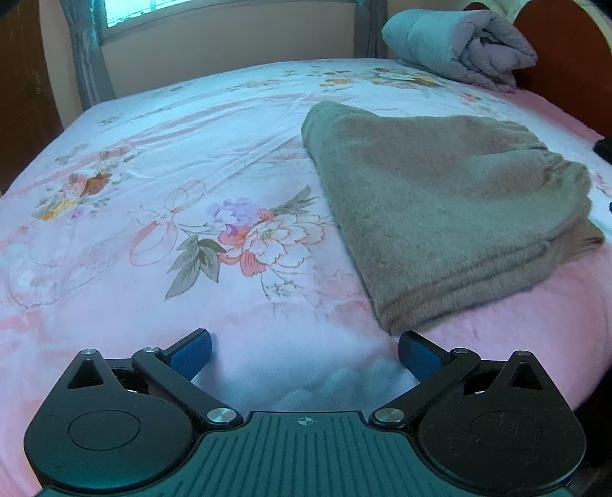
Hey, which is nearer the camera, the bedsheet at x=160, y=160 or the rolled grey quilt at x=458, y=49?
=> bedsheet
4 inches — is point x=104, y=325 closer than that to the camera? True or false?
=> False.
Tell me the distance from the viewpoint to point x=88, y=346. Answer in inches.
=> 6
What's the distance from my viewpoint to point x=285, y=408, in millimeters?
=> 126
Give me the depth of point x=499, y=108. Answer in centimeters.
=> 57
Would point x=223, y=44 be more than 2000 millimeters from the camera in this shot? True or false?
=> False.
